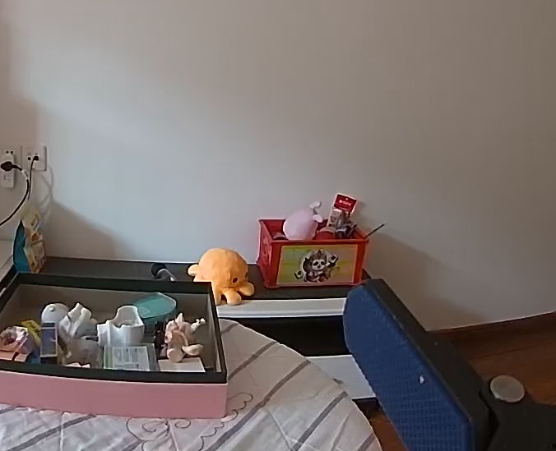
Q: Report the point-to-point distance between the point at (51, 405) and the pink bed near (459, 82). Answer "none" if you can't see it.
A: none
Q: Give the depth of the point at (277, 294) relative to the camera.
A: 1.57 m
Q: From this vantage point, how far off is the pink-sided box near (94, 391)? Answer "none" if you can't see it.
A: 0.48 m
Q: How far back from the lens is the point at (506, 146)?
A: 1.93 m
